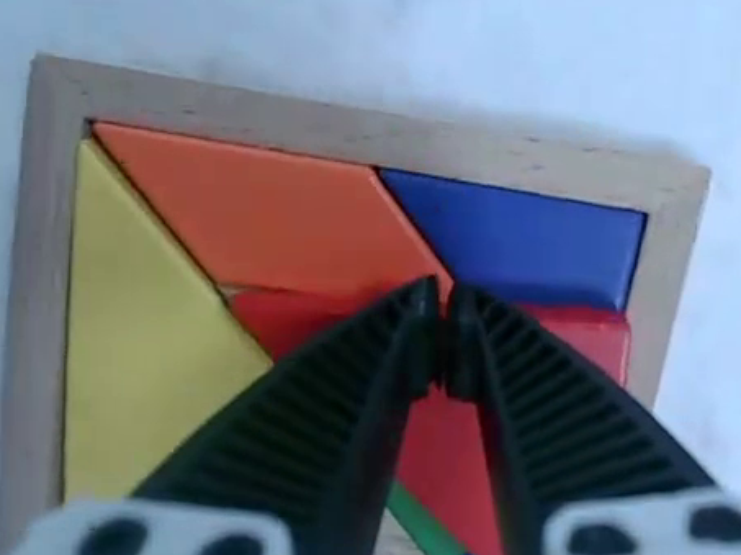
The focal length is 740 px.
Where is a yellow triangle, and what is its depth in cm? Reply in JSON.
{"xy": [161, 354], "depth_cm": 13.9}
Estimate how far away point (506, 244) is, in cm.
13.6
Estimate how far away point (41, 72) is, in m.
0.130
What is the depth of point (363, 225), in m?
0.134
